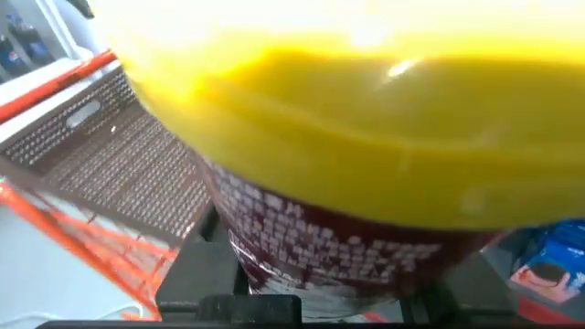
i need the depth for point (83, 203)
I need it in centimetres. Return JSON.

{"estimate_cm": 45.7}

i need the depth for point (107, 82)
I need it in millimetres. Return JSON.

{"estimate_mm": 604}

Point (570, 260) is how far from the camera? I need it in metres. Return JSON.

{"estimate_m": 0.603}

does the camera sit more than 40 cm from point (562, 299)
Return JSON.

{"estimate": true}

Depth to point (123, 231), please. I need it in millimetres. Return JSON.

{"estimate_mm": 435}

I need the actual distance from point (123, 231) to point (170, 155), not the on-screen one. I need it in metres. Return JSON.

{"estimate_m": 0.167}

